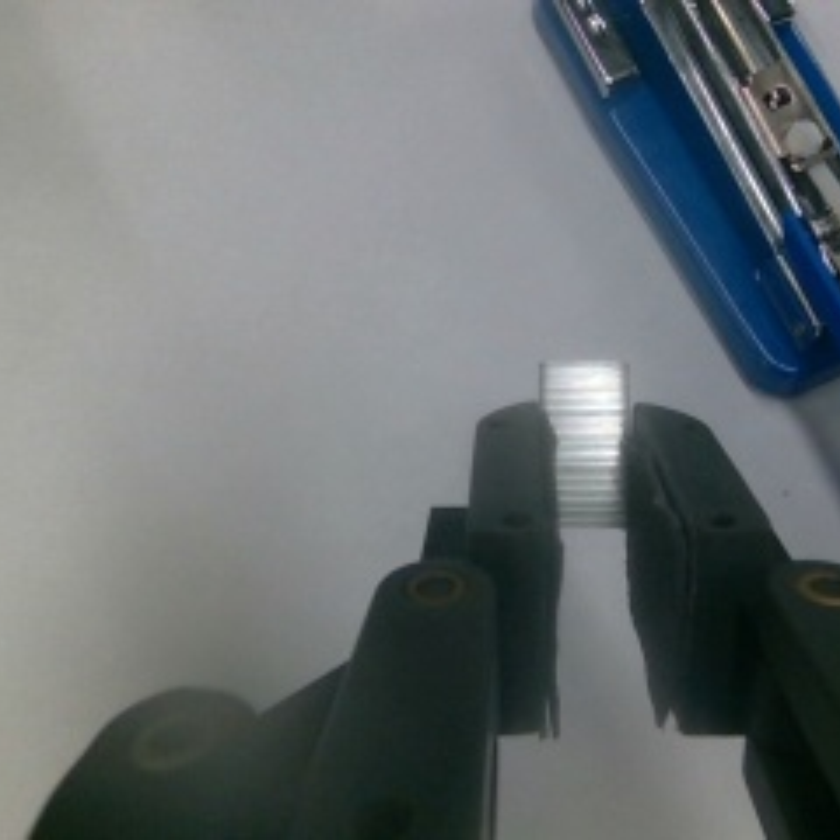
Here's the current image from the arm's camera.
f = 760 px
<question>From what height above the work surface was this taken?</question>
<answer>176 mm.</answer>
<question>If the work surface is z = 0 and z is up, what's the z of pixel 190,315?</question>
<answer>0 mm.</answer>
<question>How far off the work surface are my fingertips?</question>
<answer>65 mm.</answer>
